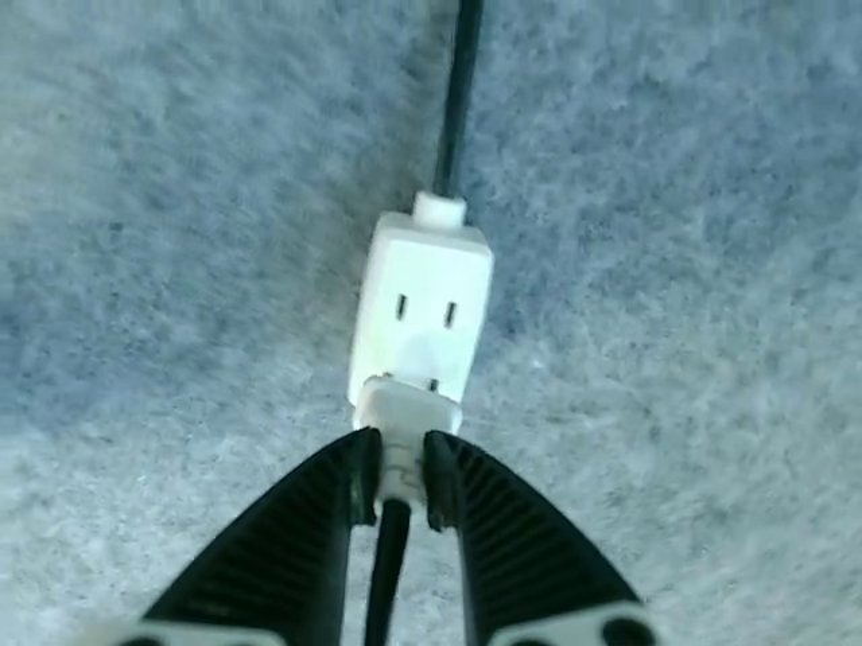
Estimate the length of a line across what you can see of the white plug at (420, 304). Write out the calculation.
True span ~ 3.0 cm
Opposite edges: (361, 294), (485, 315)
Span in the image = sqrt((485 - 361)**2 + (315 - 294)**2) = 126 px
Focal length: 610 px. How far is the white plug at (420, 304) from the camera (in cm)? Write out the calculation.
Depth = focal length * true span / span in the image = 610 * 3.0 / 126 = 14.5 cm
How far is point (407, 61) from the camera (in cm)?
14.6
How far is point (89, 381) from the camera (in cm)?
17.0
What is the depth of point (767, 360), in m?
0.208
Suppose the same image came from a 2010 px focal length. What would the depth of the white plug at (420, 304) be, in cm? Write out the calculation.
Depth = focal length * true span / span in the image = 2010 * 3.0 / 126 = 47.9 cm
